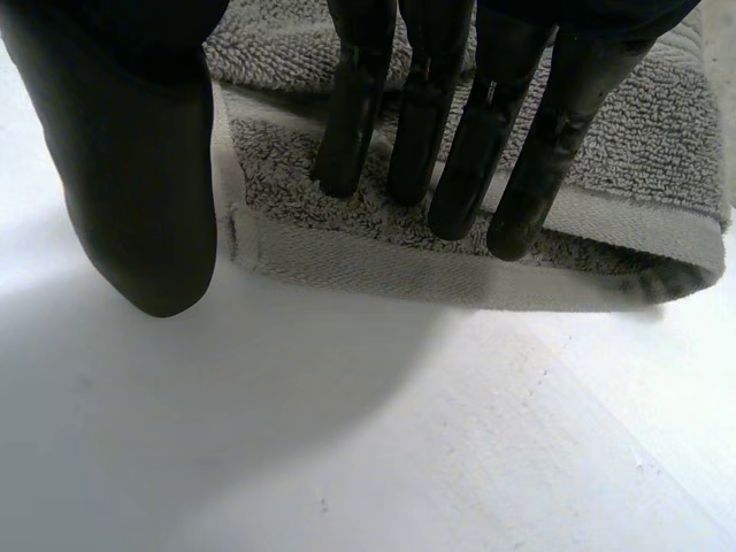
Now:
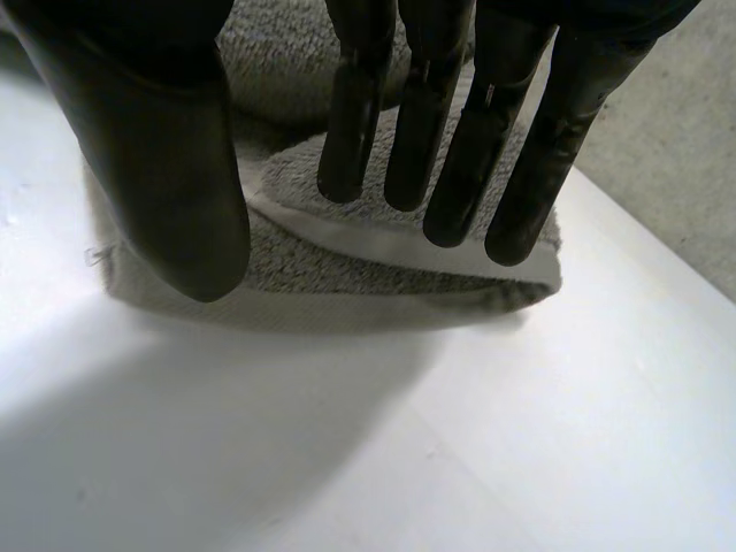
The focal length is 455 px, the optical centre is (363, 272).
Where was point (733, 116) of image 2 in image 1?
out of view
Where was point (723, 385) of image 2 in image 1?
out of view
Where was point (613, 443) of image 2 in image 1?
out of view
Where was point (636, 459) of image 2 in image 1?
out of view
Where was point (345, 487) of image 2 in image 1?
[567, 496]
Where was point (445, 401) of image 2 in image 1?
[634, 400]
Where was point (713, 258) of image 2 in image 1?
out of view
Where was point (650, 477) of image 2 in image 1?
out of view
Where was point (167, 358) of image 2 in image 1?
[363, 340]
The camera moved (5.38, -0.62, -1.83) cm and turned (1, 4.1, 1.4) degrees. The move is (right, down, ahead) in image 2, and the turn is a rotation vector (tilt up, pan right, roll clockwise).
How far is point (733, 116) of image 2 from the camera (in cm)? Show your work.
Match in image 1: out of view, so can't triangulate
Depth by eye: about 50.6 cm
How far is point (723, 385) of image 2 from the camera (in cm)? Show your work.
Match in image 1: out of view, so can't triangulate
Depth by eye: about 33.9 cm
